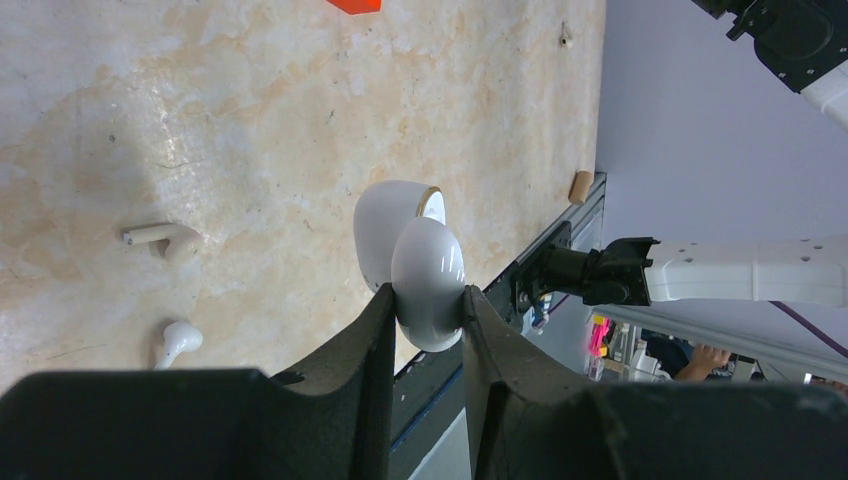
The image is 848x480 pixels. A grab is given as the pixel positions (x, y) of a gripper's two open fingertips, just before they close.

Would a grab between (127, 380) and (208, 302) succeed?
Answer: Yes

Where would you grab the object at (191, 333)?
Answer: [[126, 304], [215, 366]]

